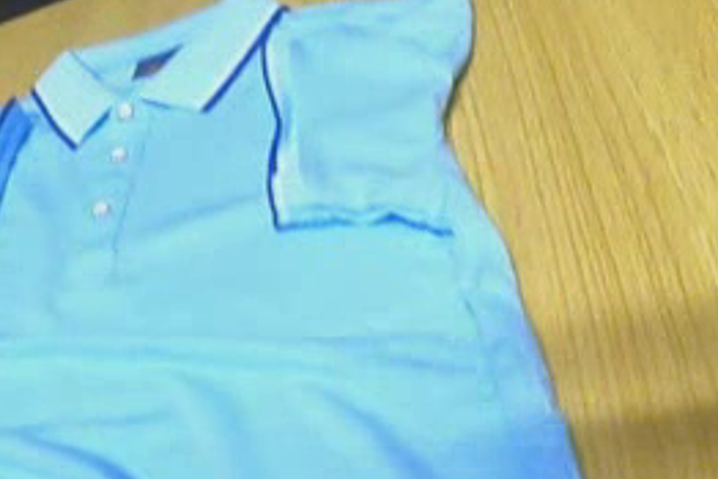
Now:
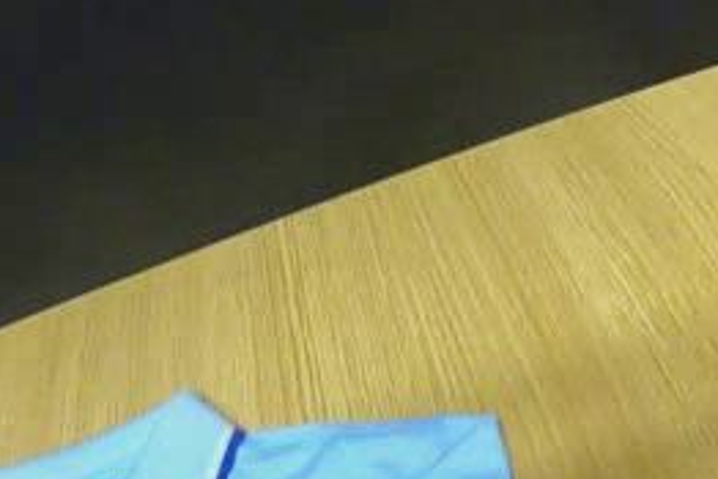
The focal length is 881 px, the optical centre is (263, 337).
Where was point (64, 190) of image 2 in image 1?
out of view
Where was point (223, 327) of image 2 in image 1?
out of view
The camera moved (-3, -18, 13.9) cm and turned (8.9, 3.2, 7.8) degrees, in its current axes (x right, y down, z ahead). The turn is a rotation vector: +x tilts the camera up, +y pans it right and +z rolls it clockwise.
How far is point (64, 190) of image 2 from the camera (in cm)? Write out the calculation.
Match in image 1: out of view, so can't triangulate
Depth: about 44.2 cm
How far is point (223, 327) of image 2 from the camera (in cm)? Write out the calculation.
Match in image 1: out of view, so can't triangulate
Depth: about 44.5 cm
